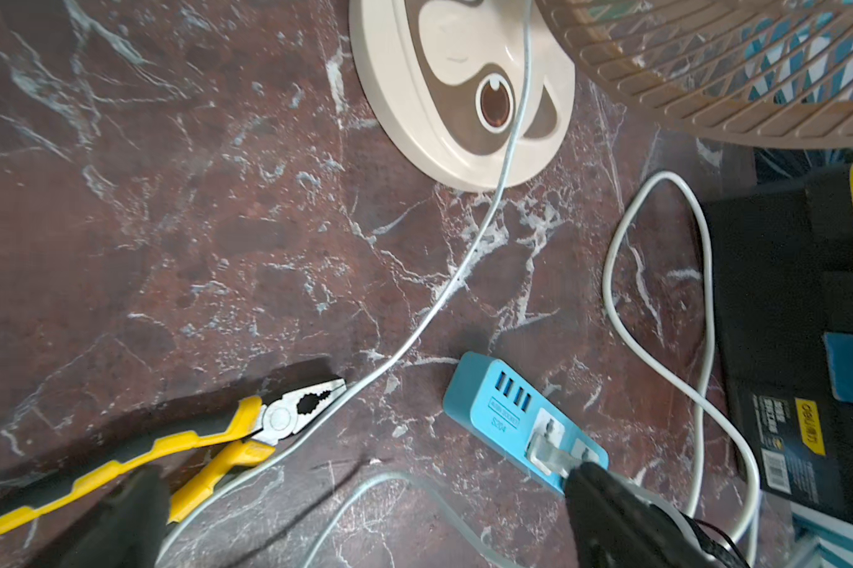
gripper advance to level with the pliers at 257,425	10.5 centimeters
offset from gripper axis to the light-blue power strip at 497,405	9.5 centimeters right and 14.4 centimeters down
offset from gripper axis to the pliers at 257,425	6.1 centimeters left and 10.4 centimeters down
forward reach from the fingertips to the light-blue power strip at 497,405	15.6 centimeters
